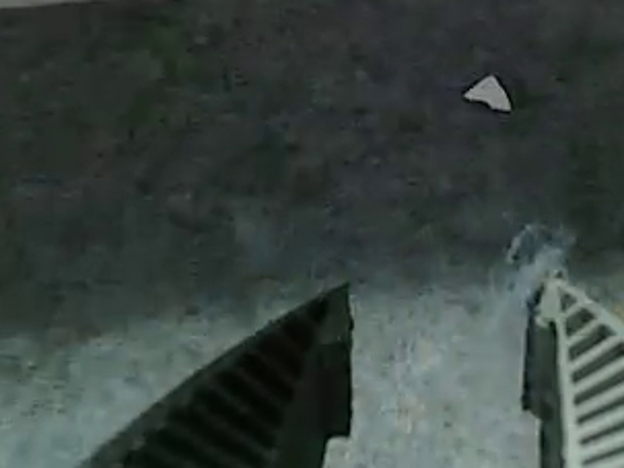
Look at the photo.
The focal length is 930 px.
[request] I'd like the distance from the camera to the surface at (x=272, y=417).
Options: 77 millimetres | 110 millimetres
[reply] 110 millimetres
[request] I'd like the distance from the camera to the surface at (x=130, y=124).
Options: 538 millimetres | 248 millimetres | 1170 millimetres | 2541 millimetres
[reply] 248 millimetres
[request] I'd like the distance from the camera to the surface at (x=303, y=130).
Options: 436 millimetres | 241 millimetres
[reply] 241 millimetres
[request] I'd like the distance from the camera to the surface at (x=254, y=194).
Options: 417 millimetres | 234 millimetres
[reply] 234 millimetres
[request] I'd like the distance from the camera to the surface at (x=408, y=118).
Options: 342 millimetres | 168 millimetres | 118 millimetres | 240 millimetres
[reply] 240 millimetres
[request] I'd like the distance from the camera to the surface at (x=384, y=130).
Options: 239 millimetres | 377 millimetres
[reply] 239 millimetres
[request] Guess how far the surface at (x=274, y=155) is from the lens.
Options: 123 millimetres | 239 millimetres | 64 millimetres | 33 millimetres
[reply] 239 millimetres
